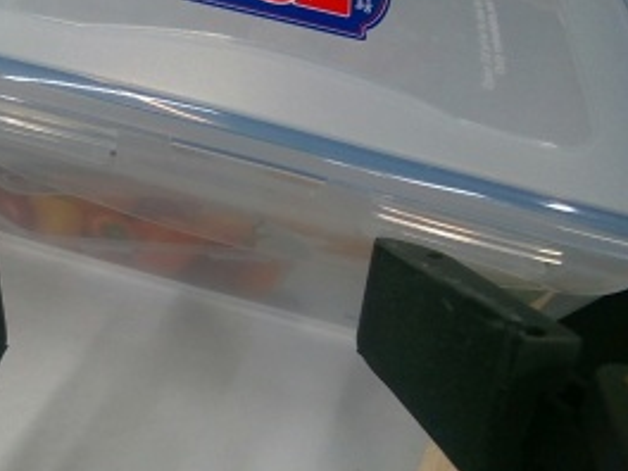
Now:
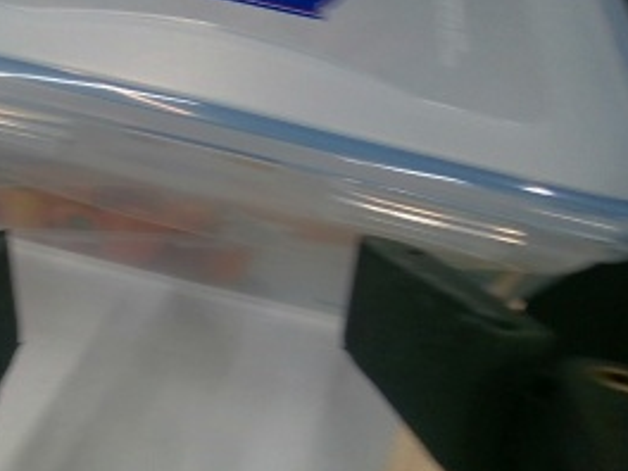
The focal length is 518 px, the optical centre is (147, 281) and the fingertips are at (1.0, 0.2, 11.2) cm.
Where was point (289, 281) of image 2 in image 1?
[321, 296]
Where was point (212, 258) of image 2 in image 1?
[247, 271]
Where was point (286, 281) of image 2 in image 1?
[319, 296]
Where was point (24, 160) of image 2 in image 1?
[73, 170]
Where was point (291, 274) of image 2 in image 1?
[322, 288]
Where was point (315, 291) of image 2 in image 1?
[347, 306]
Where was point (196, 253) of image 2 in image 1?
[230, 265]
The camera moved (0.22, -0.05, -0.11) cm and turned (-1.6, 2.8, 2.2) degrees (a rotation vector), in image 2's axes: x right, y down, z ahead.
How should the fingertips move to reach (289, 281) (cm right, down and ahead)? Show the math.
Match in image 1: (321, 296)
Lens distortion: small
With the camera's turn undone = (321, 296) rotated by (1.6, -2.8, -2.2) degrees = (293, 275)
Parallax in y = 275 − 281 = -6 px, too small to triangulate
Estimated depth ≈ 15.0 cm
Right of the camera = (x − centre x) × depth / focal length = (289 − 147) × 15.0 / 518 = 4.1 cm
Down from the camera = (y − centre y) × depth / focal length = (281 − 281) × 15.0 / 518 = 0.0 cm
From the fingertips = (right, down, depth) − fingertips = (4.1, 0.0, 15.0) − (1.0, 0.2, 11.2) = (3.1, -0.2, 3.8) cm
Would closing now pinch that exact spot? no
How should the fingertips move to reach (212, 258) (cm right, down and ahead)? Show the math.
Match in image 1: (247, 271)
Lens distortion: small
With the camera's turn undone = (247, 271) rotated by (1.6, -2.8, -2.2) degrees = (220, 253)
Parallax in x = 220 − 212 = 8 px, too small to triangulate
Estimated depth ≈ 14.8 cm
Right of the camera = (x − centre x) × depth / focal length = (212 − 147) × 14.8 / 518 = 1.9 cm
Down from the camera = (y − centre y) × depth / focal length = (258 − 281) × 14.8 / 518 = -0.7 cm
From the fingertips = (right, down, depth) − fingertips = (1.9, -0.7, 14.8) − (1.0, 0.2, 11.2) = (0.9, -0.9, 3.6) cm
Would closing now pinch that exact spot? no
